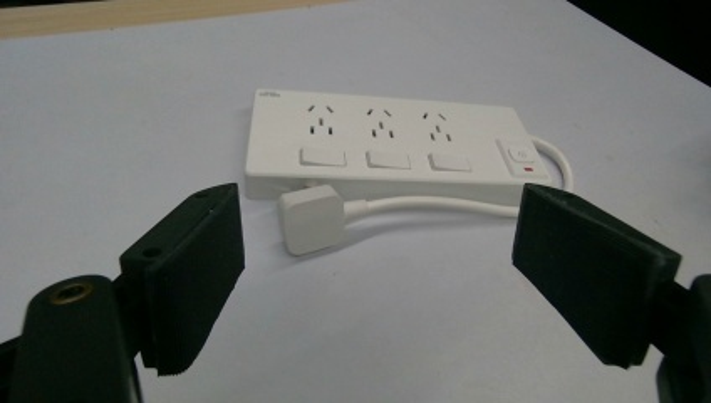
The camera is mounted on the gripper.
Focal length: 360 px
**Determine the length of the strip at [394, 146]. Reply in plain English.**
Looks like 204 mm.

**The plug at [311, 220] to the strip at [394, 146], how far? Reply in plain English.**
roughly 86 mm

